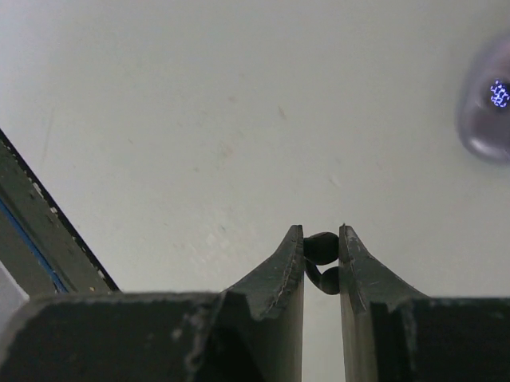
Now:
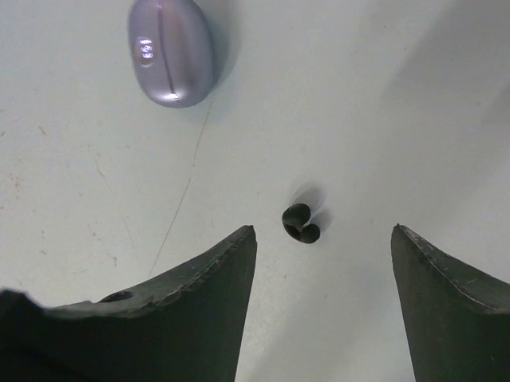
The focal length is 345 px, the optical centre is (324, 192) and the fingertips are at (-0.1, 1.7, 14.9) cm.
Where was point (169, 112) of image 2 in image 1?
[464, 154]
